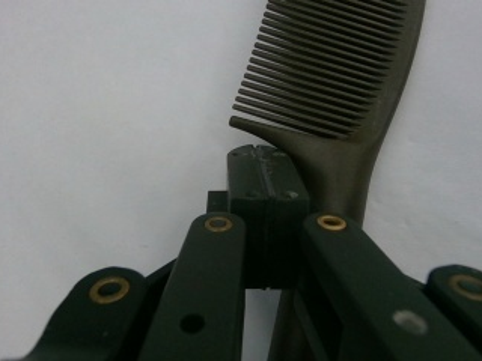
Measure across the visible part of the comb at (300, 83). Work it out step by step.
True size ≈ 4.7 cm
Edge pixels: (247, 67), (392, 112)
Size in the image = sqrt((392 - 247)^2 + (112 - 67)^2) = 152 px
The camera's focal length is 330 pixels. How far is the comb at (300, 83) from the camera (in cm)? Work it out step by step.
Depth = focal length * true size / size in the image = 330 * 4.7 / 152 = 10.2 cm
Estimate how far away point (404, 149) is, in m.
0.104
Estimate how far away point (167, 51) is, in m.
0.128
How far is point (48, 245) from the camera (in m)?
0.121
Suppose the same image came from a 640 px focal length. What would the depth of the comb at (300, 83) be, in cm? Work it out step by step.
Depth = focal length * true size / size in the image = 640 * 4.7 / 152 = 19.8 cm
